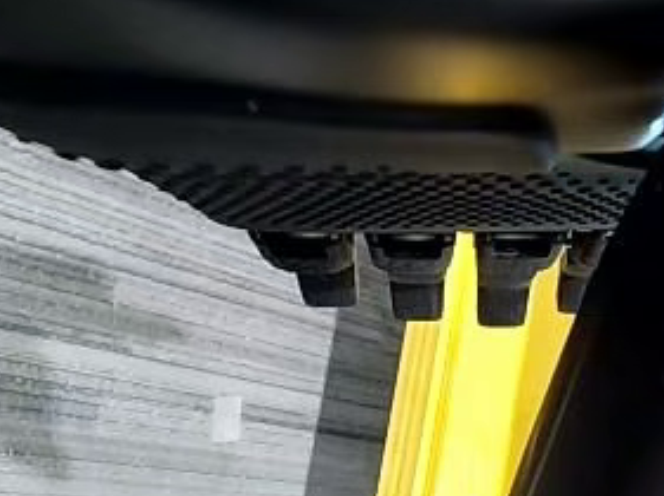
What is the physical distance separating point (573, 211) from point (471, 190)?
0.02m

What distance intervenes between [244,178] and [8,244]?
1.843ft

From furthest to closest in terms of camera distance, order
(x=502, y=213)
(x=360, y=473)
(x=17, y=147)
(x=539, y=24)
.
(x=360, y=473)
(x=17, y=147)
(x=502, y=213)
(x=539, y=24)

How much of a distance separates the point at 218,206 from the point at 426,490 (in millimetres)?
491

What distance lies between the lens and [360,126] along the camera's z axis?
65 mm

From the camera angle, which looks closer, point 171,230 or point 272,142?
point 272,142

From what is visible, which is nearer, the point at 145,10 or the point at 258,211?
the point at 145,10

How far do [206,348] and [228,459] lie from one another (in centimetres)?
10.5

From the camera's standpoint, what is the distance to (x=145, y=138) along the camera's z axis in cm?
7.1

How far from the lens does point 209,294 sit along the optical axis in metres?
0.68

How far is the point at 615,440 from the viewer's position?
0.07 m

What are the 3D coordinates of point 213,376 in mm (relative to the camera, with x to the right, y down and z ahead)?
(-106, 118, 670)

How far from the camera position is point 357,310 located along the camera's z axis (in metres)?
0.75

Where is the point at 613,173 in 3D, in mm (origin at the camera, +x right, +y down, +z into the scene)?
(33, -9, 83)

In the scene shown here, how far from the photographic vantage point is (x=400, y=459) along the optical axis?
1.845 feet

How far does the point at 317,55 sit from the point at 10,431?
1.982ft

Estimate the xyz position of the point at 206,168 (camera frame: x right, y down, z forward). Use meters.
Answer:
(-0.013, -0.008, 0.083)

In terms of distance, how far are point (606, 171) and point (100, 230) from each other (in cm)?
59.1

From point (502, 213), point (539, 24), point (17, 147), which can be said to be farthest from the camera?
point (17, 147)

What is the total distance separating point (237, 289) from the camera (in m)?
0.69

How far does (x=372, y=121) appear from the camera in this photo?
6.4 cm

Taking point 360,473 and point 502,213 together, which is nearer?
point 502,213

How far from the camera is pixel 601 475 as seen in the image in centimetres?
6.7
